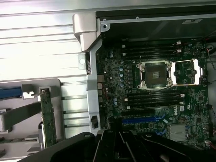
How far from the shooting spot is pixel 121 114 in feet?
1.168

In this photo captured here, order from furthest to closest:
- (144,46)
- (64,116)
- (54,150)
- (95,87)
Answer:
(64,116), (144,46), (95,87), (54,150)

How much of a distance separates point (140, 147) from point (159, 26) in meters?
0.243

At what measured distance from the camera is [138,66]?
35.3 cm

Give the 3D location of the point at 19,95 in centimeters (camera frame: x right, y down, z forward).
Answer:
(-21.5, 3.1, 32.2)

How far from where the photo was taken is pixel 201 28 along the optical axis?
0.948 feet

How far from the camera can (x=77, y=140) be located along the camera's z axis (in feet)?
0.304

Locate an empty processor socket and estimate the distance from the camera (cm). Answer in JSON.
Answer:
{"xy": [154, 74], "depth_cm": 35.4}

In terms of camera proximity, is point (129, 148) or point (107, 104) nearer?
point (129, 148)

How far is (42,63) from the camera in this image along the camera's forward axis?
36.8 centimetres

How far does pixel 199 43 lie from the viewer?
358 mm

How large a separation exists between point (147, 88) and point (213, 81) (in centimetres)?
18.9

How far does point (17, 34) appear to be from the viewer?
0.364m

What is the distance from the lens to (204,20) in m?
0.239

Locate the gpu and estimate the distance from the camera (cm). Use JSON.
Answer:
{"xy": [48, 117], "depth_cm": 31.0}

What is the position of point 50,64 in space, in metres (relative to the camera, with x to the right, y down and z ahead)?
(-0.158, -0.051, 0.369)

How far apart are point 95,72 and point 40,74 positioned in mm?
227

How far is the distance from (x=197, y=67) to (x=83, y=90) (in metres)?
0.291

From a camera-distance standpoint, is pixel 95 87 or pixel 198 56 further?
pixel 198 56
